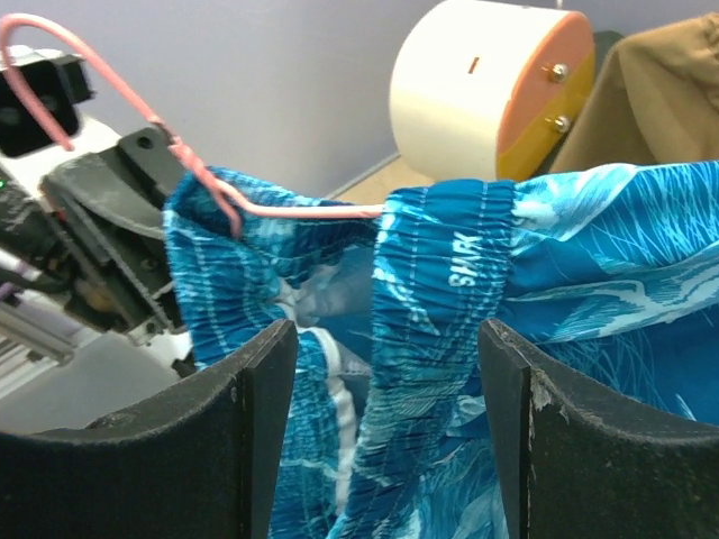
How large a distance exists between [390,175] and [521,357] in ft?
2.44

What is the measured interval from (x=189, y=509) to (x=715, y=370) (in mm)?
145

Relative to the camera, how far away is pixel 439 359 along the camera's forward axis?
0.504ft

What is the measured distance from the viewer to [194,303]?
18.3cm

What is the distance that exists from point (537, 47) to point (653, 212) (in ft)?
1.49

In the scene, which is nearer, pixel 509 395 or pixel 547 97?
pixel 509 395

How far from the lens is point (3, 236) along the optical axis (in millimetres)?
302

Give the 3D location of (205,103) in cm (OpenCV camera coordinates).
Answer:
(-21.3, -23.0, 69.4)

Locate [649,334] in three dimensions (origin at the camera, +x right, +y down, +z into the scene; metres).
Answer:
(0.088, 0.020, 0.142)

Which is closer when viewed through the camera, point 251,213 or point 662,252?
point 662,252

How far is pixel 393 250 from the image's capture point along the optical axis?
15.0 cm

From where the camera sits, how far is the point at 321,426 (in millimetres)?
210

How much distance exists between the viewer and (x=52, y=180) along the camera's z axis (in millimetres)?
240

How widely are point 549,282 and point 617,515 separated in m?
0.09

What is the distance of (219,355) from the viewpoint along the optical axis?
7.34 inches

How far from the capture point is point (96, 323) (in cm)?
37.1

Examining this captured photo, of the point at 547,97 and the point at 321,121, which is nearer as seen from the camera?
the point at 547,97

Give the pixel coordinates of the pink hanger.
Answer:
[289, 209]
